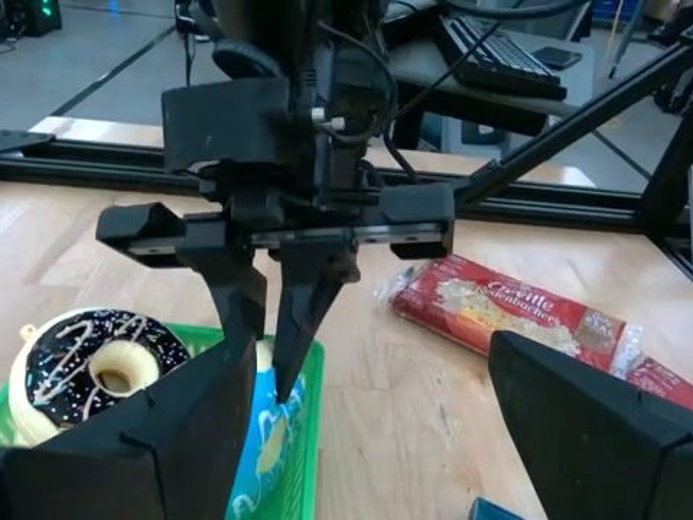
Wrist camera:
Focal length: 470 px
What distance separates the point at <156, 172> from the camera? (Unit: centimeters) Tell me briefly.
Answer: The point at <156, 172> lies at roughly 49 centimeters from the camera.
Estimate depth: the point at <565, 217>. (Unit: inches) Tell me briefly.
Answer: The point at <565, 217> is at a depth of 21 inches.
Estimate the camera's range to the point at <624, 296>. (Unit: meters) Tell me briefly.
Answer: Relative to the camera, the point at <624, 296> sits at a depth of 0.44 meters.
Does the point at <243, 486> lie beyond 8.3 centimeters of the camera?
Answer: Yes
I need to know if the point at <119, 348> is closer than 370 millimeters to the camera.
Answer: Yes
